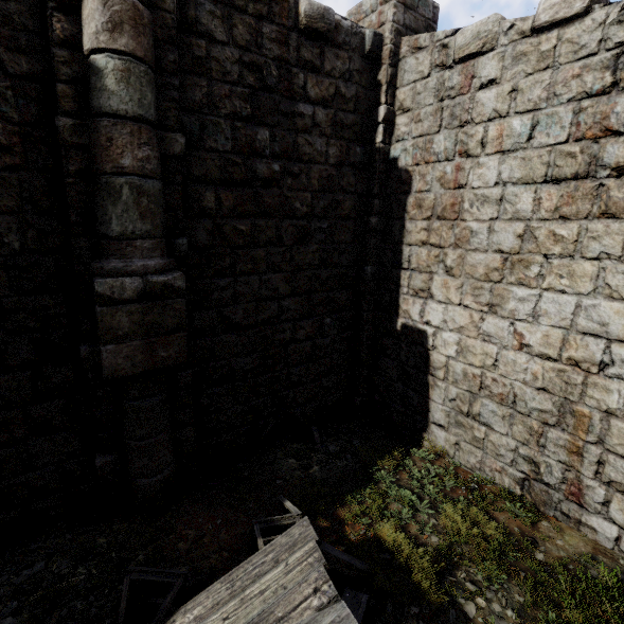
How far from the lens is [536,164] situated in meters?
4.61

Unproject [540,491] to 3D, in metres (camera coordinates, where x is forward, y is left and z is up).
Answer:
(4.99, -3.43, -2.68)

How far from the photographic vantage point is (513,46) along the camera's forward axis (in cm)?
472

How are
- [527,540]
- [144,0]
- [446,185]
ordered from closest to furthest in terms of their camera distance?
[144,0], [527,540], [446,185]

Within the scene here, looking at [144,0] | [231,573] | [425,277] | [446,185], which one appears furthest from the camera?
[425,277]

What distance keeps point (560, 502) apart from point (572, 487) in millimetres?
330

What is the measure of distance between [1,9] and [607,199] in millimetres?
7042

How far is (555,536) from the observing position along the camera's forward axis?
15.0ft

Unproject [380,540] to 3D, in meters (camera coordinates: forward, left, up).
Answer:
(4.44, -0.91, -3.03)

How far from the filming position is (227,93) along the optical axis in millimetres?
5045

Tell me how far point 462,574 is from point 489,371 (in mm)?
2815

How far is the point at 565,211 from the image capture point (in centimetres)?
439

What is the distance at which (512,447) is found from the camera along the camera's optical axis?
208 inches

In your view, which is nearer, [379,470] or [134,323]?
[134,323]

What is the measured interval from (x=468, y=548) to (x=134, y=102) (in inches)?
270

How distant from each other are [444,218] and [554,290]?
2.08m

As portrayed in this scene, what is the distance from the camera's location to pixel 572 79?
13.8 feet

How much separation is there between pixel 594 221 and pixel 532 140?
1.41 metres

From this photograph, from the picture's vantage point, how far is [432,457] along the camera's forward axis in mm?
6396

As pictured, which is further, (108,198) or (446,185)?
(446,185)

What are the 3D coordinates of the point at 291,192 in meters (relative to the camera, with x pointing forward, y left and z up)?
(5.97, 0.35, 2.10)

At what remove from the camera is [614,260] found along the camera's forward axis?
13.2ft

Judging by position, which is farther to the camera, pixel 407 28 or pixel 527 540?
pixel 407 28
